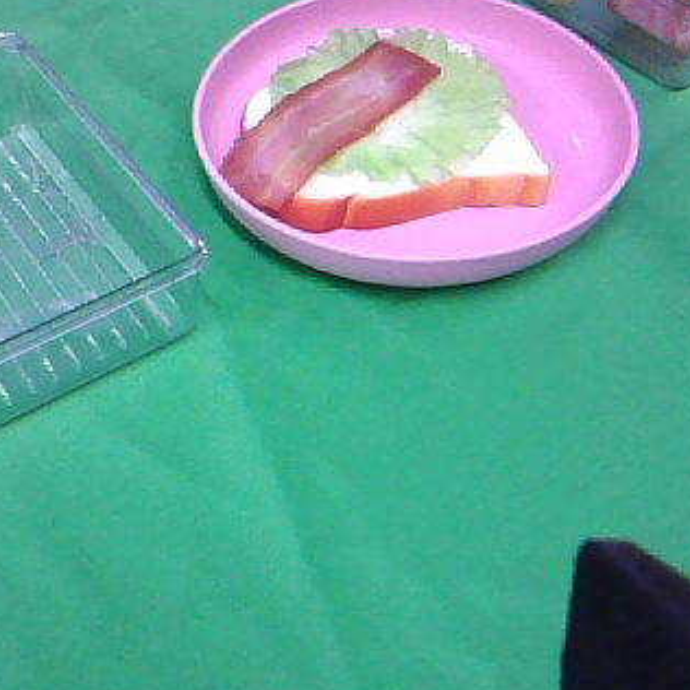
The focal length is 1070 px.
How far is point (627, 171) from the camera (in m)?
0.488
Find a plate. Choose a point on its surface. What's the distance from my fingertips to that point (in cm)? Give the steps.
Where the fingertips would meet: pixel (224, 621), depth: about 12.1 cm
Plate: pixel (570, 101), depth: about 54.6 cm
Forward = object depth - fingertip depth = 54.6 - 12.1 = 42.5 cm
Right of the fingertips: about 17.4 cm
Down from the fingertips: about -15.1 cm
Total distance = sqrt(forward^2 + right^2 + down^2) = sqrt(42.5^2 + 17.4^2 + (-15.1)^2) = 48.3 cm
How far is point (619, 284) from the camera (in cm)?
48.3
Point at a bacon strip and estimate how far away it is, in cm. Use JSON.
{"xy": [348, 101], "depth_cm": 52.3}
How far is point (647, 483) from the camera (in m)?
0.416
